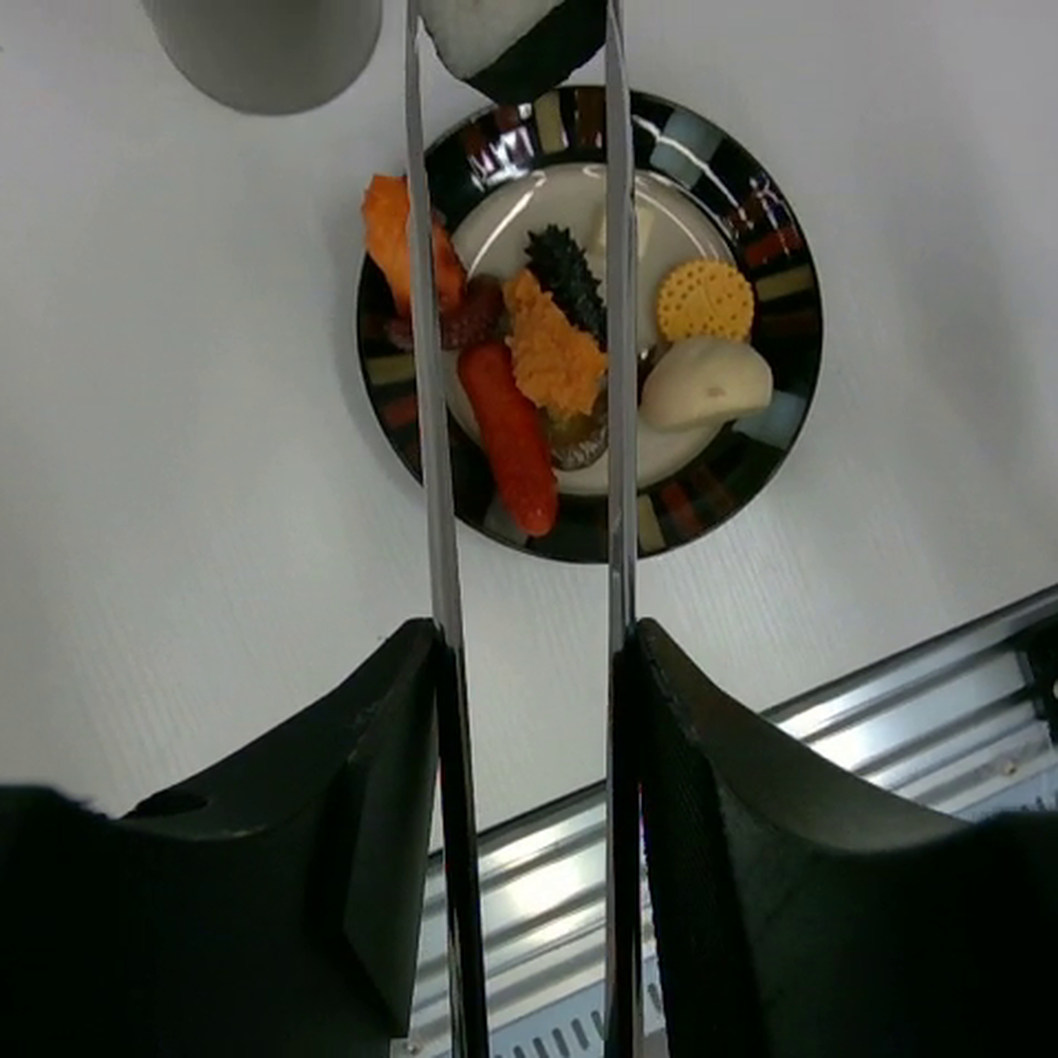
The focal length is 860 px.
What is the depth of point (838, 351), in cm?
44.8
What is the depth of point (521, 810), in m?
0.44
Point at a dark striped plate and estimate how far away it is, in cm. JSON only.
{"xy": [499, 144], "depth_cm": 39.8}
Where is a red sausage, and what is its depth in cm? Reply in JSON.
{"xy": [508, 419], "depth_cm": 38.9}
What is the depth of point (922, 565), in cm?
46.2
